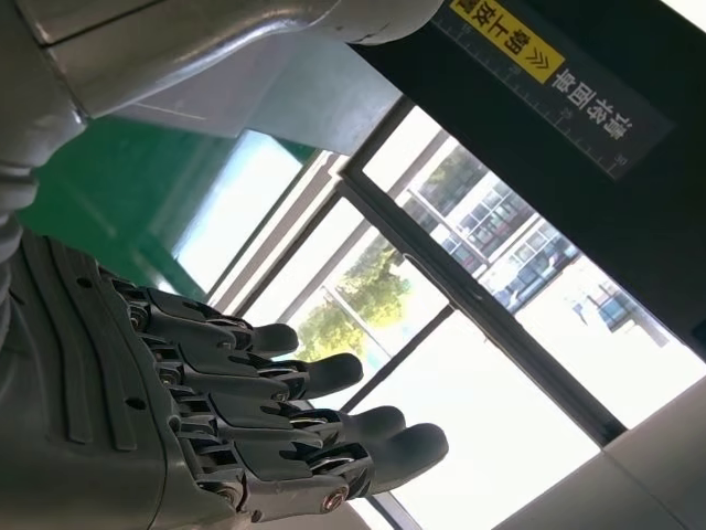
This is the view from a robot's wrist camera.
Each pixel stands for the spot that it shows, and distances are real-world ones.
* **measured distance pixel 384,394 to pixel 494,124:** 86 in
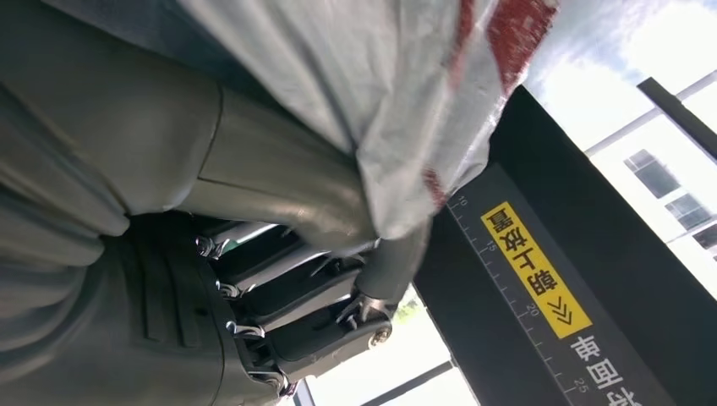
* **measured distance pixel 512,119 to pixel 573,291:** 5 in
